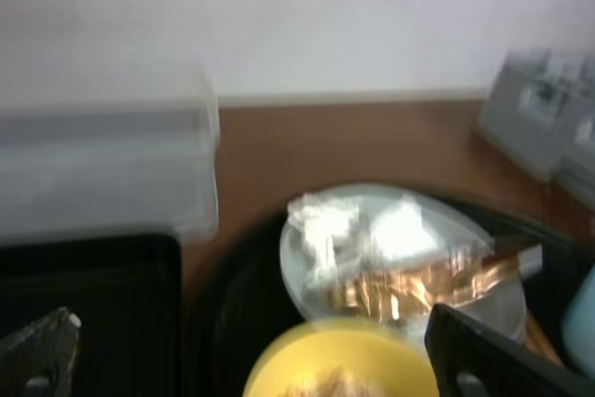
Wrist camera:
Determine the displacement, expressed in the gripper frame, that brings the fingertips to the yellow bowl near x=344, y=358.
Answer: right: 54 mm, down: 109 mm, forward: 81 mm
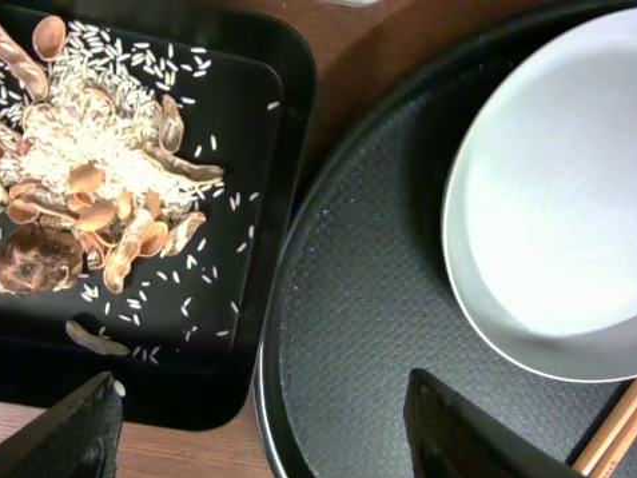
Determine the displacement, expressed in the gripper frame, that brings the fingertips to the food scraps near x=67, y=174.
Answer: left: 94 mm, up: 11 mm, forward: 127 mm
